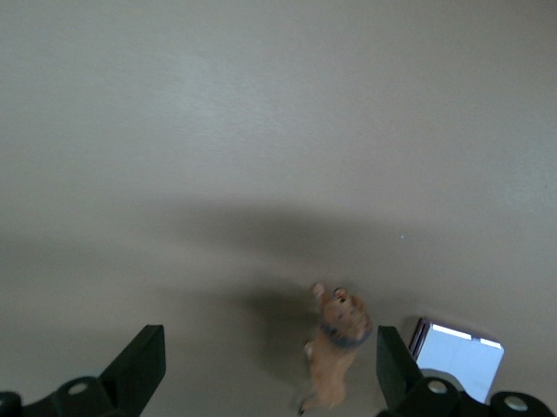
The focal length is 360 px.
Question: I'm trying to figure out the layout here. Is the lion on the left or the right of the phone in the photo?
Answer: left

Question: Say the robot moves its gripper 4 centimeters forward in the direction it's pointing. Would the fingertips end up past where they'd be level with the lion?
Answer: no

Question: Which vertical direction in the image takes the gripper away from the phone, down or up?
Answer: up

